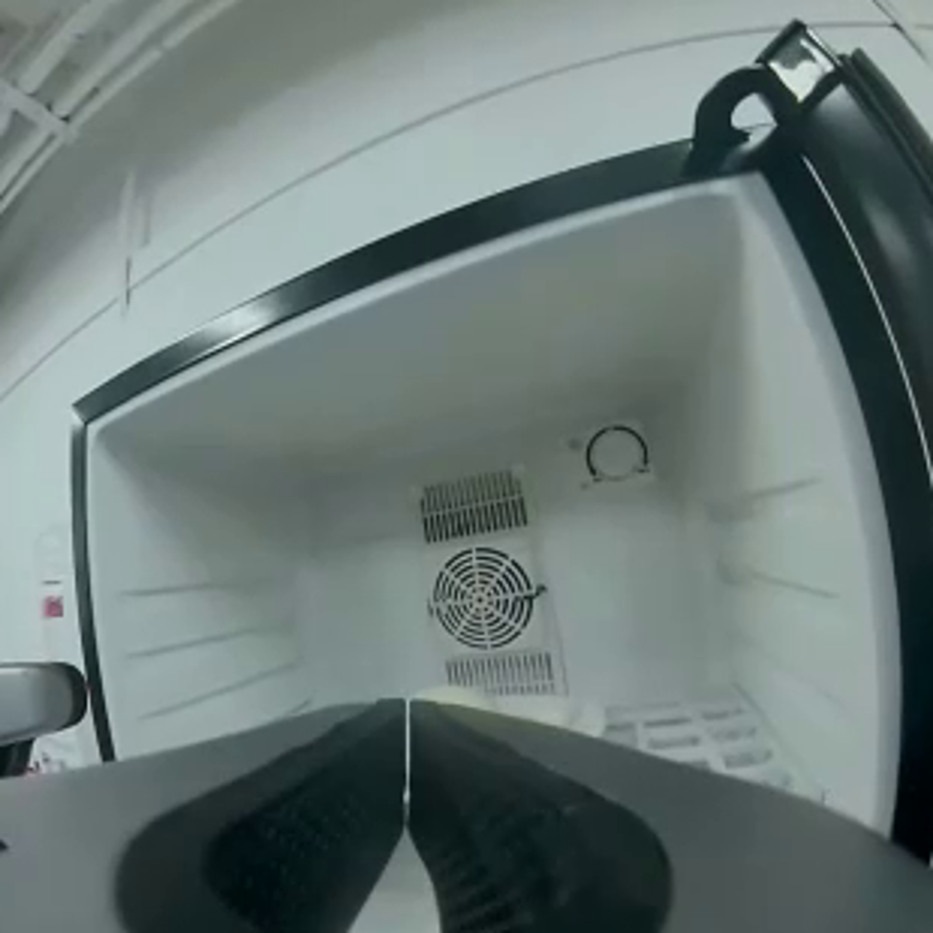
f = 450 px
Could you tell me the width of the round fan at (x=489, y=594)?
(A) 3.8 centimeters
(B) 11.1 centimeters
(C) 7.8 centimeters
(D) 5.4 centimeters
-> C
